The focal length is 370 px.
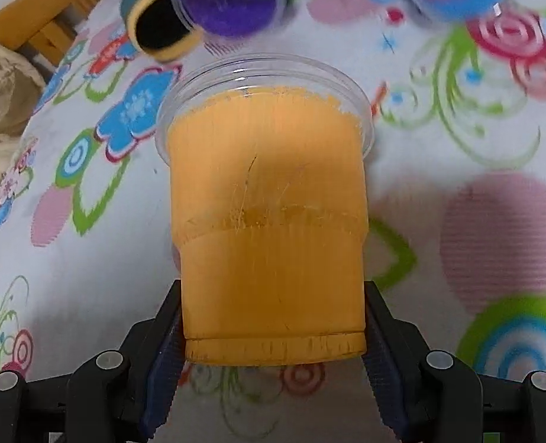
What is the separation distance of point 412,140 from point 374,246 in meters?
0.052

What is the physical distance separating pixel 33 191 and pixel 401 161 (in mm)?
299

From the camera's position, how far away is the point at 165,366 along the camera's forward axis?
0.267ft

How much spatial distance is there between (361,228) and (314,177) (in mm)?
22

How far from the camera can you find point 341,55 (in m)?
0.191

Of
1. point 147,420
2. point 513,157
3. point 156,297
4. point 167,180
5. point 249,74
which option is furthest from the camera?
point 167,180

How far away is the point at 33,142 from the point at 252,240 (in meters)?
0.358

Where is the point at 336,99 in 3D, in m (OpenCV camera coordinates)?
(0.018, -0.035, 0.099)

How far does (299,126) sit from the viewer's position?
9.1 cm

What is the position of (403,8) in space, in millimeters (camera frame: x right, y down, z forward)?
(82, -132, 189)

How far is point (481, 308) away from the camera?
0.110 m

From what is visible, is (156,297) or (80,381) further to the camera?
(156,297)

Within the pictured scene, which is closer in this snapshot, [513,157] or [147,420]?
[147,420]

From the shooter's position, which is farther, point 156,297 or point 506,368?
point 156,297

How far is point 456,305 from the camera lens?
0.377ft

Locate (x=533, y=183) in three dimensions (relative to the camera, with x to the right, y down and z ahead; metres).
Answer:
(0.104, -0.013, 0.118)

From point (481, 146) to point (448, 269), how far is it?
0.184ft

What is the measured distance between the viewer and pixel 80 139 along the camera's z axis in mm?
274

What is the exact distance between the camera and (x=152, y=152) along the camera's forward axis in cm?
22.0

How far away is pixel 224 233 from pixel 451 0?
0.644ft

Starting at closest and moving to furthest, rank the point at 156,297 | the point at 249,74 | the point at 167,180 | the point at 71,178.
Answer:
the point at 249,74
the point at 156,297
the point at 167,180
the point at 71,178

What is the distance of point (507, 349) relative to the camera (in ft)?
0.329

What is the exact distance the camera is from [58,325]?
0.625ft
